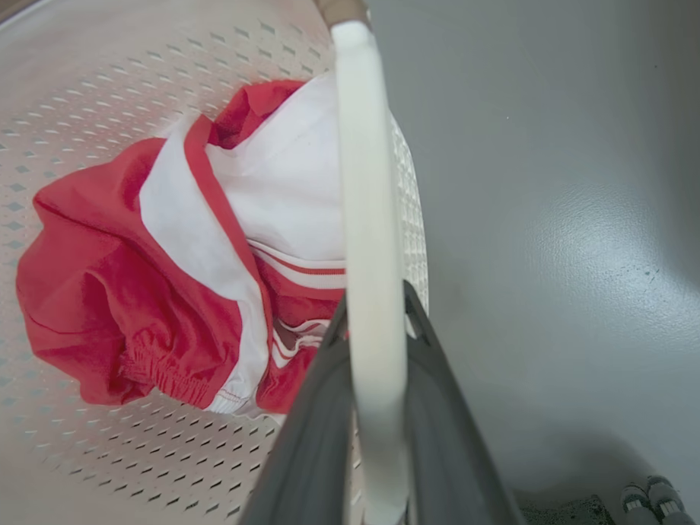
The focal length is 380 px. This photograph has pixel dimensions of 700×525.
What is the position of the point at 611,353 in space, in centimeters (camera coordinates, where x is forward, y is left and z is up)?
(30.4, -22.3, -7.8)

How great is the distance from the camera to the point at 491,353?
342 millimetres

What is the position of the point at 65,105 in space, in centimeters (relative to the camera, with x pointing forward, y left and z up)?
(19.2, 14.7, 8.1)

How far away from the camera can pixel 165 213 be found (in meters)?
0.169

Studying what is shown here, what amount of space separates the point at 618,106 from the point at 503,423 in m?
0.293

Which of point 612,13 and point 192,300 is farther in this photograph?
point 612,13

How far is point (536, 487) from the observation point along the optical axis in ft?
1.099

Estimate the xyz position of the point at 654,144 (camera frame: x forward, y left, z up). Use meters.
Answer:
(0.276, -0.240, 0.093)

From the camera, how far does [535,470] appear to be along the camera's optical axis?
0.334 metres

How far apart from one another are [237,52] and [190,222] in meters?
0.080

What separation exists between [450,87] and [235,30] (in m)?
0.236

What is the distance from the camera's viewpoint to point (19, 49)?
150 millimetres

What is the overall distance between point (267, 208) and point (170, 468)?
157mm

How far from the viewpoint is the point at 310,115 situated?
16.8cm

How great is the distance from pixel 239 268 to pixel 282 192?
0.039m

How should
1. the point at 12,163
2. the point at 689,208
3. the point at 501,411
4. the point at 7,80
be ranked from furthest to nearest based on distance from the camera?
the point at 501,411 → the point at 689,208 → the point at 12,163 → the point at 7,80

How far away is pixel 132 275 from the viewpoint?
193mm

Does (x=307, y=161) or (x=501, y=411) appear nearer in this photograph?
(x=307, y=161)

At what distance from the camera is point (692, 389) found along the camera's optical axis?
0.921 feet

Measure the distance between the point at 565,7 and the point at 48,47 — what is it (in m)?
0.364

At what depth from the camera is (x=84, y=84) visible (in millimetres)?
180

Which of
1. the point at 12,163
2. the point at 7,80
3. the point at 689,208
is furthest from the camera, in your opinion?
the point at 689,208
